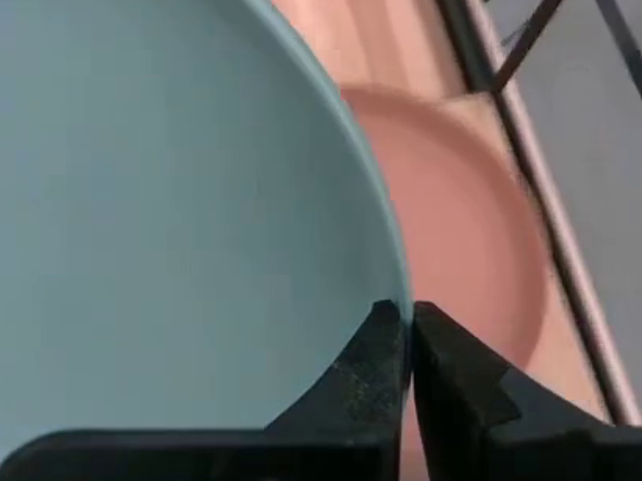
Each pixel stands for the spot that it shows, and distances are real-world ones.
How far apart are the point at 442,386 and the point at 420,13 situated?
37.8cm

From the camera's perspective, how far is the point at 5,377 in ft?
0.502

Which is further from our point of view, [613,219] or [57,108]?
[613,219]

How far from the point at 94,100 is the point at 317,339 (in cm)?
7.4

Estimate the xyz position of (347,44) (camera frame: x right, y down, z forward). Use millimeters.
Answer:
(21, -147, 377)

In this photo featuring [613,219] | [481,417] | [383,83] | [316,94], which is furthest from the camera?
[613,219]

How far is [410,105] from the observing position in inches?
10.63

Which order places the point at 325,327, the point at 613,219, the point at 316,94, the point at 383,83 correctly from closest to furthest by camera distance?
the point at 316,94 < the point at 325,327 < the point at 383,83 < the point at 613,219

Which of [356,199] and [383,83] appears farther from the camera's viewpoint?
[383,83]

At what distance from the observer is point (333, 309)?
0.116 m

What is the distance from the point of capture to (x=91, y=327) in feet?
0.472

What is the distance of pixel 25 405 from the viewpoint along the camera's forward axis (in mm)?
155

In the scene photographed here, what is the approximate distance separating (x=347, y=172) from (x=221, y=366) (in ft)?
0.216

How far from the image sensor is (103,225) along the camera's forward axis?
13.1cm

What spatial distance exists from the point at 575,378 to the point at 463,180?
0.127 meters

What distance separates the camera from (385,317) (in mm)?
94

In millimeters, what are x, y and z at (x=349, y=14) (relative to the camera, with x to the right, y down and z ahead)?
(22, -174, 386)

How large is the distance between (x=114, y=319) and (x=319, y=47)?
290 mm

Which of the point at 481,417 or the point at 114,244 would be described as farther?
the point at 114,244

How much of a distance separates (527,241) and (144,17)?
0.222m

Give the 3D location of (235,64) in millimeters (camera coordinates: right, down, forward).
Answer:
(-17, -35, 101)

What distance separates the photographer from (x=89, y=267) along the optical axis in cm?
13.7

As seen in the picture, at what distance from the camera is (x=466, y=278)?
0.912 ft
